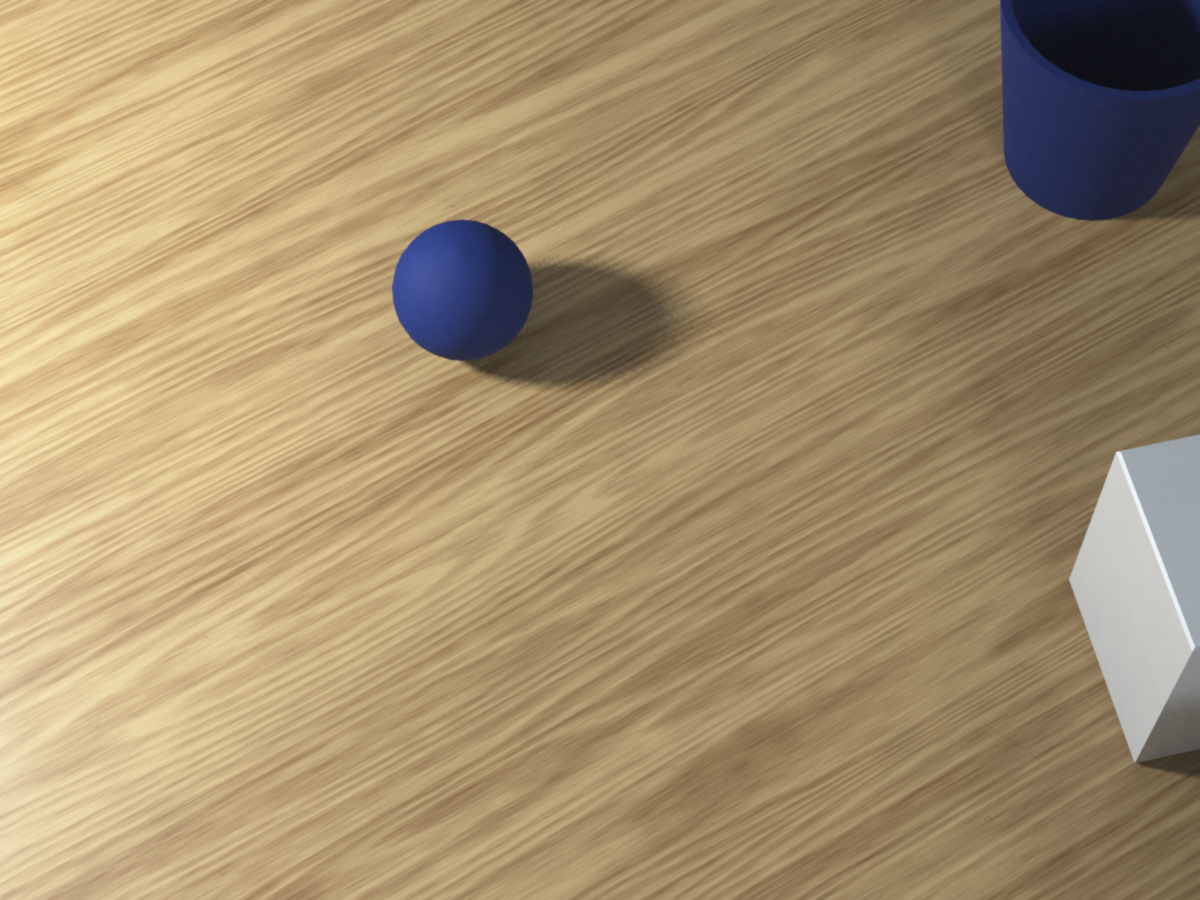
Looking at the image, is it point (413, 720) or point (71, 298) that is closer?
point (413, 720)

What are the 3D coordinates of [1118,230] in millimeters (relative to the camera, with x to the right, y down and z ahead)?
(165, -70, 704)

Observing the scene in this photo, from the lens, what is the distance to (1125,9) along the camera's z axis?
0.698 metres

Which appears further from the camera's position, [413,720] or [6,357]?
[6,357]

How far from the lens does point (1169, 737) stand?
604mm

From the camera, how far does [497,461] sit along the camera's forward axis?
66.9cm

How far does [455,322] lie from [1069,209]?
0.658 feet

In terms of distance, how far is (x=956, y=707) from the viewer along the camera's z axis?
62.7 centimetres

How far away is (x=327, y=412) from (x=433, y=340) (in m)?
0.044

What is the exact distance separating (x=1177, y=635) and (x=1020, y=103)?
18.9cm

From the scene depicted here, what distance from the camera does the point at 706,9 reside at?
751 millimetres

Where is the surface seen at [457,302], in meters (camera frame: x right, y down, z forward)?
(-0.042, -0.043, 0.653)

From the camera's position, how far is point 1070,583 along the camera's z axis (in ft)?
2.116

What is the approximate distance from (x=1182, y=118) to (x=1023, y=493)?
4.70 inches

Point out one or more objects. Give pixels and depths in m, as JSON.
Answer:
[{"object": "ball", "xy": [462, 290], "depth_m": 0.652}]

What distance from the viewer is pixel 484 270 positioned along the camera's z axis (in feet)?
2.146

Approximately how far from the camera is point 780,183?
716 mm

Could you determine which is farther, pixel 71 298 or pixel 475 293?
pixel 71 298
